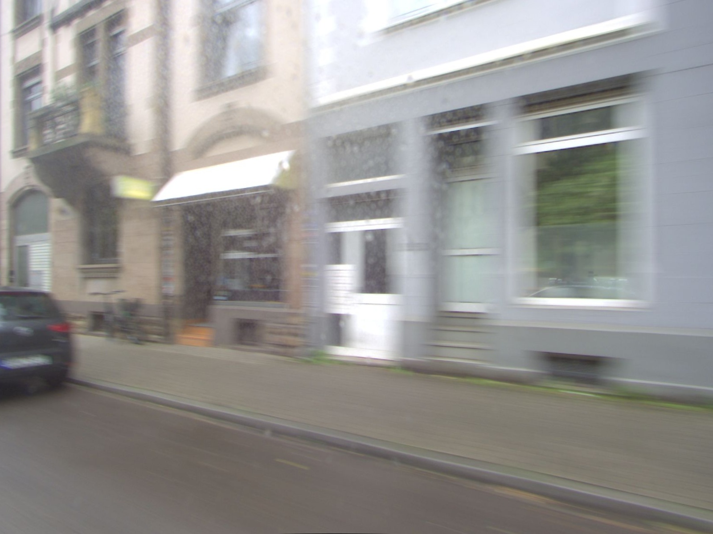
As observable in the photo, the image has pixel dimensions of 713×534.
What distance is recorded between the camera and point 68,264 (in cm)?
1087

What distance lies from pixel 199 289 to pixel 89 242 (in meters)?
3.65

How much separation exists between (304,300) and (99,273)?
5.91m

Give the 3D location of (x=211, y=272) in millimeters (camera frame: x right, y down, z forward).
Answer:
(-3314, 114, 9838)

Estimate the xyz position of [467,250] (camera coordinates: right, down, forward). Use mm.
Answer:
(1780, -260, 7183)

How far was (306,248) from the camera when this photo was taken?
7549 mm

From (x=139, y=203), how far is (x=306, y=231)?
175 inches

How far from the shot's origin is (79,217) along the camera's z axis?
10655mm

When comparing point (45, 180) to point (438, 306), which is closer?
point (438, 306)

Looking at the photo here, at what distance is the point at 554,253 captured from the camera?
5.94 metres

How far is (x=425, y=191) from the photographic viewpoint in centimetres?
660

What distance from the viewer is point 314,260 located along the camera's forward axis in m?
7.44

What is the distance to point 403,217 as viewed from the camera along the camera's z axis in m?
6.68

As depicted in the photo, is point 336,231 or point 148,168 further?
point 148,168

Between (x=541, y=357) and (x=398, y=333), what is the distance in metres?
1.95

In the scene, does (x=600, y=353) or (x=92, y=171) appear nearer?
(x=600, y=353)

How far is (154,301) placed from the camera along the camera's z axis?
9127 millimetres

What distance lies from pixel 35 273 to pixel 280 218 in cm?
747

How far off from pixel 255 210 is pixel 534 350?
8376 millimetres

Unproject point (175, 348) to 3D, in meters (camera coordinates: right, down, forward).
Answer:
(-3.60, 1.55, 8.48)

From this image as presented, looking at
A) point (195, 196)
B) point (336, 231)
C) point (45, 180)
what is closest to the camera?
point (336, 231)

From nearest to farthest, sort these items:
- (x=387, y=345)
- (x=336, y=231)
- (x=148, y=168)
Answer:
(x=387, y=345) → (x=336, y=231) → (x=148, y=168)

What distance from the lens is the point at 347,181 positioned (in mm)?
7723
